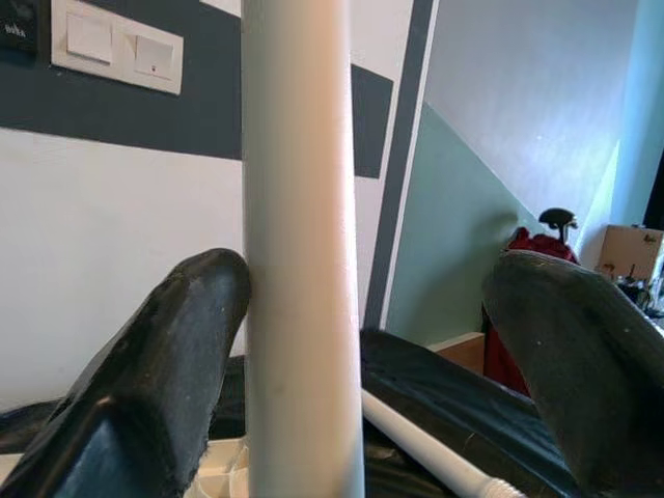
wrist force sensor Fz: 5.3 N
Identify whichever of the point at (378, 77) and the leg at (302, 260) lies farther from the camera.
The point at (378, 77).

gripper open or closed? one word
Open

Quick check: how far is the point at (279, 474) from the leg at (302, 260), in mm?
47 millimeters.

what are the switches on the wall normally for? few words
turning lights or power on and off

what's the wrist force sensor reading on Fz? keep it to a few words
5.3 N

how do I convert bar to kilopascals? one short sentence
Multiply the value in bar by 100 to get kilopascals.

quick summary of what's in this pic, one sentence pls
Two dark gripper fingers sit on either side of an upright white cylinder, with another white rod lying on a black surface and a painted wall behind.

